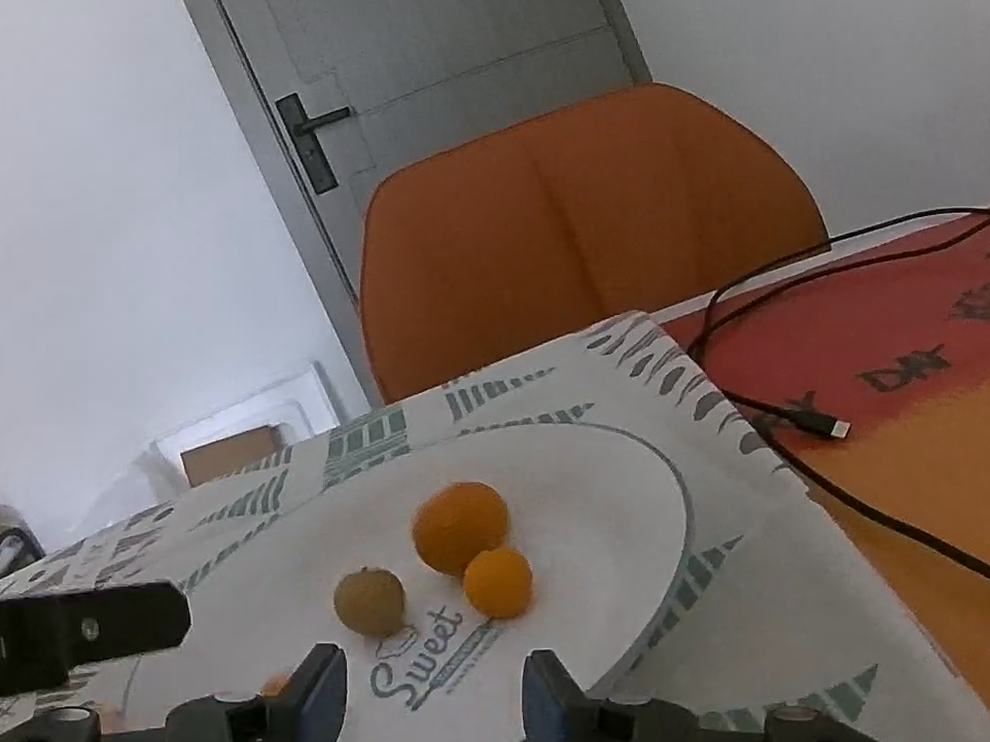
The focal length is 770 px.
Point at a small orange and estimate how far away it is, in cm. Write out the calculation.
Pixel: (462, 522)
Endpoints: (420, 556), (500, 495)
Size in the image = sqrt((500 - 420)**2 + (556 - 495)**2) = 101 px
True size ~ 3.8 cm
Distance = focal length * true size / size in the image = 770 * 3.8 / 101 = 29.0 cm
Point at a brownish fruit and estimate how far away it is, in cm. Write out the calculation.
Pixel: (370, 597)
Endpoints: (333, 604), (404, 604)
Size in the image = 404 - 333 = 71 px
True size ~ 2.6 cm
Distance = focal length * true size / size in the image = 770 * 2.6 / 71 = 28.2 cm
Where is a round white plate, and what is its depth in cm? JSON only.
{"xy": [600, 508], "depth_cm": 26.9}
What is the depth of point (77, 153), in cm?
155.1
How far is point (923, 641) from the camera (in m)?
0.17
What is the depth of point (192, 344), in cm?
174.7
